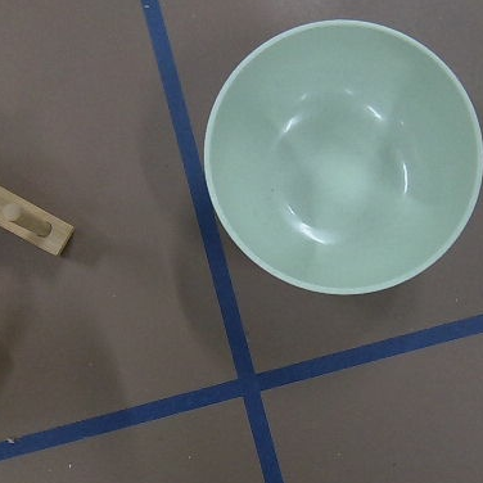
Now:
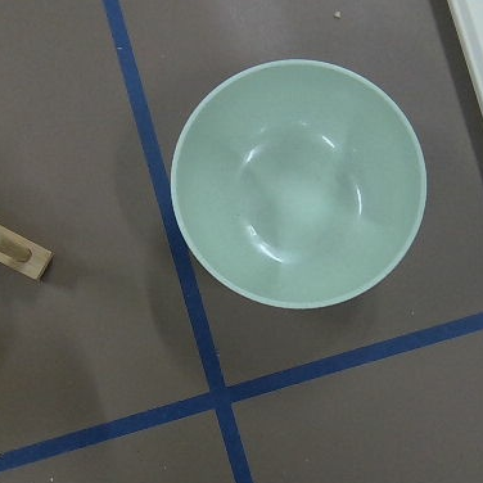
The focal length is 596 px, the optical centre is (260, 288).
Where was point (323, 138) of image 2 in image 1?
[367, 108]
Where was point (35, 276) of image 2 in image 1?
[55, 252]
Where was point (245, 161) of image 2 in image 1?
[283, 131]
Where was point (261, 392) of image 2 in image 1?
[292, 380]
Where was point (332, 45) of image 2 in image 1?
[377, 7]
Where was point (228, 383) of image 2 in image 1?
[257, 370]
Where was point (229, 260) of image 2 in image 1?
[263, 239]
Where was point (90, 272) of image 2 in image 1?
[113, 249]
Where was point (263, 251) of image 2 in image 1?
[299, 230]
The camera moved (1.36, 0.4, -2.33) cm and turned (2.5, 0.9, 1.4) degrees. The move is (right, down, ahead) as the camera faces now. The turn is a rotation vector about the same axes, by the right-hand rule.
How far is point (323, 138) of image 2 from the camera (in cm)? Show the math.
In image 1: (367, 108)
Lens distortion: small
Corrected for the turn = (367, 108) rotated by (-2.5, -0.9, -1.4) degrees = (352, 134)
Shift in x = 352 − 323 = 29 px
Pixels from centre = 352 − 260 = 92 px
Depth = (focal length × move right − pixels from centre × move ahead) / shift = (596 × 1.36 − 92 × (-2.33)) / 29 = (810.56 − (-214.36)) / 29 = 1024.92 / 29 = 35.3 cm
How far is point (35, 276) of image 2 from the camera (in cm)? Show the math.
In image 1: (55, 252)
Lens distortion: small
Corrected for the turn = (55, 252) rotated by (-2.5, -0.9, -1.4) degrees = (44, 283)
Shift in x = 44 − 35 = 9 px, too small to triangulate
Depth by eye ≈ 34.6 cm
